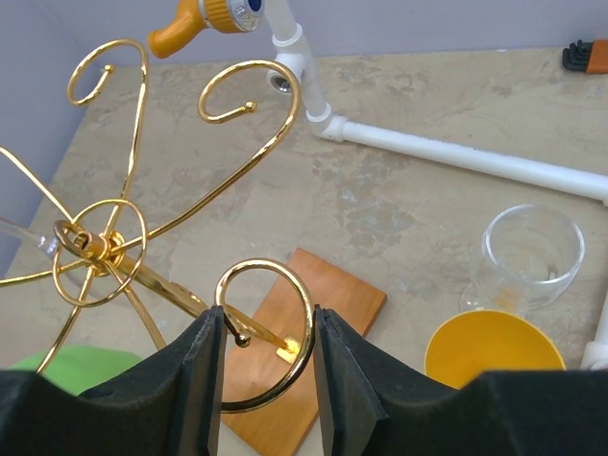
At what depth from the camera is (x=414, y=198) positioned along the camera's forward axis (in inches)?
20.29

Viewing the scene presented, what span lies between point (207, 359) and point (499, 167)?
46.1 centimetres

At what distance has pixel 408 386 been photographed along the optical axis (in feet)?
0.264

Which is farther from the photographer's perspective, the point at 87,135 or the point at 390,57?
the point at 87,135

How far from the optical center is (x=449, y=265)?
1.549 feet

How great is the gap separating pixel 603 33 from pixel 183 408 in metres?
0.650

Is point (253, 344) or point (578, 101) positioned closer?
point (253, 344)

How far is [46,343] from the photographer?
0.567 metres

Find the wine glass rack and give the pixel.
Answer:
(92, 245)

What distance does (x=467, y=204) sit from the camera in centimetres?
49.5

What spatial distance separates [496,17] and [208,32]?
0.417 metres

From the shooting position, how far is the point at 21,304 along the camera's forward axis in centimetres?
60.6

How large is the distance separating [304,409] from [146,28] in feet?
2.095

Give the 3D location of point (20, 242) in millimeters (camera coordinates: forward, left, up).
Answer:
(677, 485, -25)

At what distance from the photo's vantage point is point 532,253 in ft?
1.026

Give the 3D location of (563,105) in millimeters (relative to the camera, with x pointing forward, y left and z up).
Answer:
(516, -308, 147)

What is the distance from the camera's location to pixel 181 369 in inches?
3.35

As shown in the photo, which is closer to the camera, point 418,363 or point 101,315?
point 418,363
